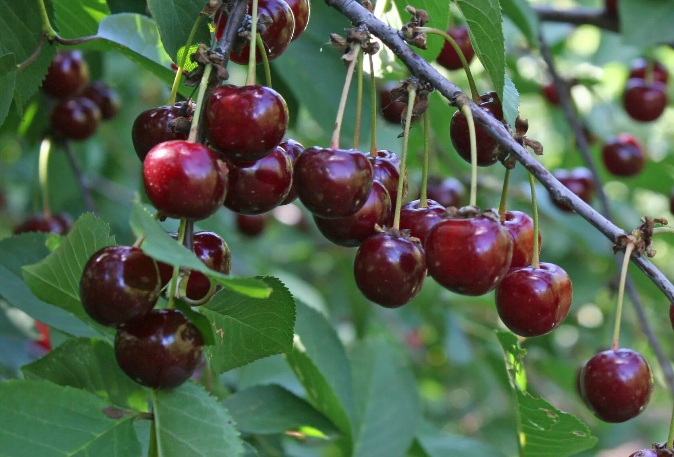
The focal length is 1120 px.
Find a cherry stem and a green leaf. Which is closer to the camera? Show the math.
Cherry stem: pixel (404, 154), depth ≈ 29.5 cm
Green leaf: pixel (185, 256), depth ≈ 23.7 cm
Depths: 23.7 < 29.5
Answer: green leaf
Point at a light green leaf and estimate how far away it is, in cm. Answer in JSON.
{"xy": [249, 325], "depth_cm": 29.1}
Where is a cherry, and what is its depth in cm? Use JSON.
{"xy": [159, 349], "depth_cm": 26.6}
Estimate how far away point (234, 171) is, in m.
0.28
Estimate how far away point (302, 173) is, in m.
0.29
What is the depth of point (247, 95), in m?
0.27
